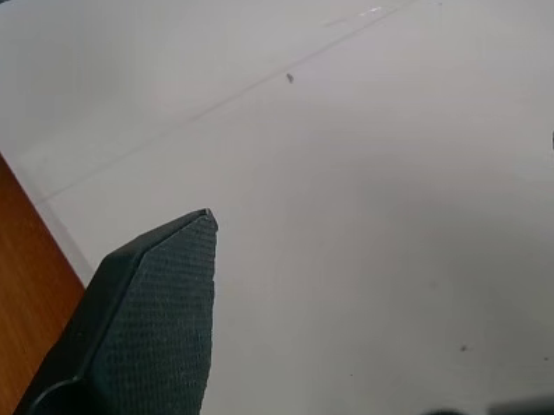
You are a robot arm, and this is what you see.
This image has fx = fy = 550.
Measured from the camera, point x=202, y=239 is 0.102 meters away.
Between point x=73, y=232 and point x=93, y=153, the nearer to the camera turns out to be point x=73, y=232.
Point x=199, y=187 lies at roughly 0.300 meters from the camera.
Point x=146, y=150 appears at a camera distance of 0.337 meters.
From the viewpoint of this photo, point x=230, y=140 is 0.326 meters away.
